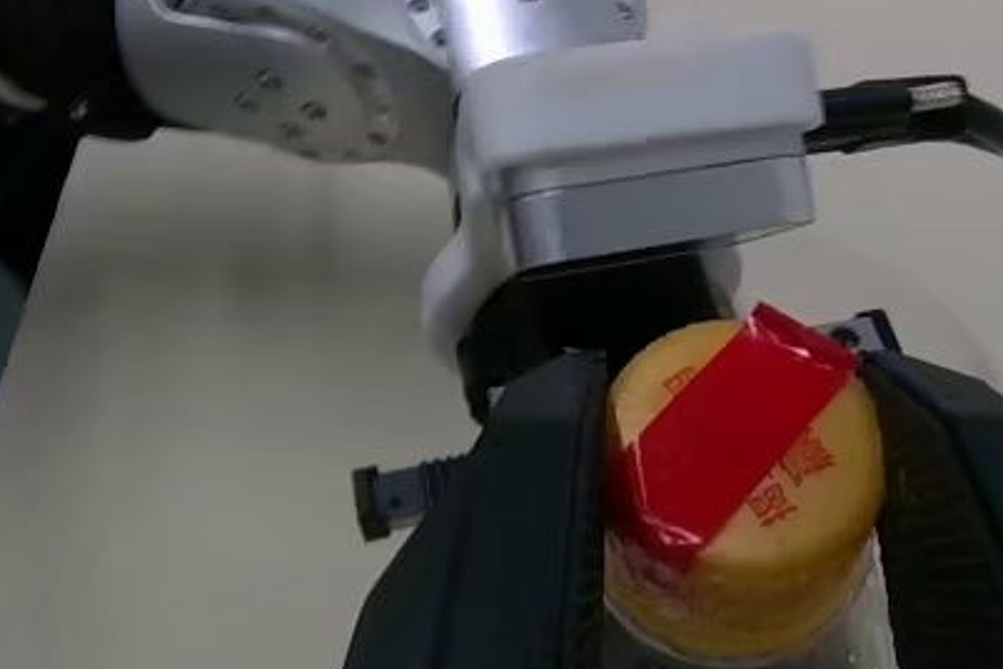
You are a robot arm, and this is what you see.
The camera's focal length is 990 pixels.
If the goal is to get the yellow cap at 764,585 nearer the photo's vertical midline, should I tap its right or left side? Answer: Right
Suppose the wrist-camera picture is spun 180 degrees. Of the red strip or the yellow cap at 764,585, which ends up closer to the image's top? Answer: The yellow cap
